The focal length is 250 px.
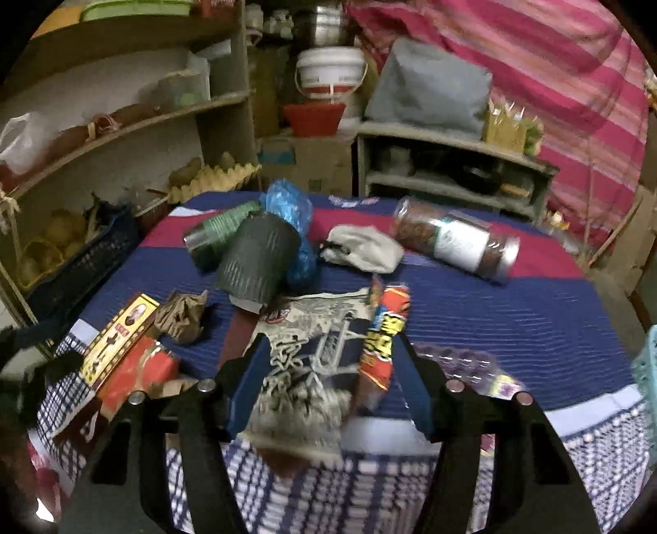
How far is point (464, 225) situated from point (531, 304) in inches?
4.68

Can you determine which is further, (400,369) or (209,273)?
(209,273)

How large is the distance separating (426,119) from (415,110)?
56 mm

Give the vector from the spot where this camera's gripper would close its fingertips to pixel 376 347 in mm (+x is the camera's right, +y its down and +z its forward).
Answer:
(33, 20, 48)

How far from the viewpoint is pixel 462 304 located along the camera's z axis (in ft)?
0.733

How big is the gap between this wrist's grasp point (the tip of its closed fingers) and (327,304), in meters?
0.052

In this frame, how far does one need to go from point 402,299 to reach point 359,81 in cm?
102.6

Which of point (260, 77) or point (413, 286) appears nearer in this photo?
point (413, 286)

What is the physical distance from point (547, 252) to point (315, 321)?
1.162 feet

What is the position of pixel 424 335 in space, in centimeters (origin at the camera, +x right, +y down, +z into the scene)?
(8.1, 5.6, 20.1)

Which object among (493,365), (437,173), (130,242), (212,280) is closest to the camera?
(493,365)

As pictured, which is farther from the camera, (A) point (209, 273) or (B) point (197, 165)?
(B) point (197, 165)

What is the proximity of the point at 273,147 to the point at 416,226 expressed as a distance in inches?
27.93

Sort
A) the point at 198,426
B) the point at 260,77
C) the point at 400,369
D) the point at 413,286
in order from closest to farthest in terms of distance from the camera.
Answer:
the point at 198,426, the point at 400,369, the point at 413,286, the point at 260,77

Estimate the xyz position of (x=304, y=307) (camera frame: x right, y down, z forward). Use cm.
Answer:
(-1.9, 2.7, 18.5)

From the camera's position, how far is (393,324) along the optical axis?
0.192 metres

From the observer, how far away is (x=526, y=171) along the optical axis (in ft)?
2.202

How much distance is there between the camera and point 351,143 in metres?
0.723

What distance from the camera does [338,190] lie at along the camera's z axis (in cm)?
80.9

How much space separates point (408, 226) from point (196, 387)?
264mm

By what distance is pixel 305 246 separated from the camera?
252 millimetres

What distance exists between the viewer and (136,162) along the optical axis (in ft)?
1.911

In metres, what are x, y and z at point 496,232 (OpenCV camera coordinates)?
(0.182, -0.041, 0.230)

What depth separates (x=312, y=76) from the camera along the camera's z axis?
2.665ft

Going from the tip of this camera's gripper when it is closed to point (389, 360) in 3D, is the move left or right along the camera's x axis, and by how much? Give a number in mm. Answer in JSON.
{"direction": "right", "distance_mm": 42}

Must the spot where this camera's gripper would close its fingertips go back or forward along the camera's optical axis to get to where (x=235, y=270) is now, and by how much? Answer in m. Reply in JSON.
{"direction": "forward", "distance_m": 0.048}

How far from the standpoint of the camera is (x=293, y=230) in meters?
0.205
